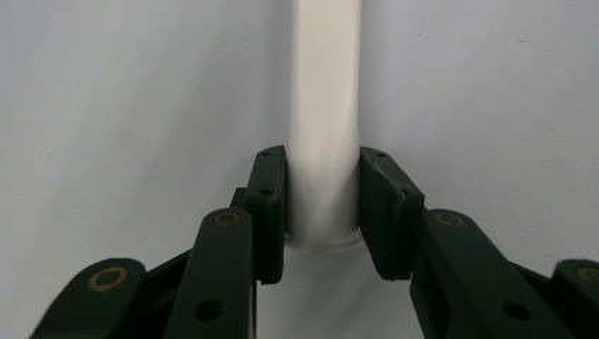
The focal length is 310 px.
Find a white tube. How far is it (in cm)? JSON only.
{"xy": [322, 149], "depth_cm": 8.8}
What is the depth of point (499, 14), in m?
0.10
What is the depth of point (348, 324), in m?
0.12
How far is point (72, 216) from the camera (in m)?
0.12
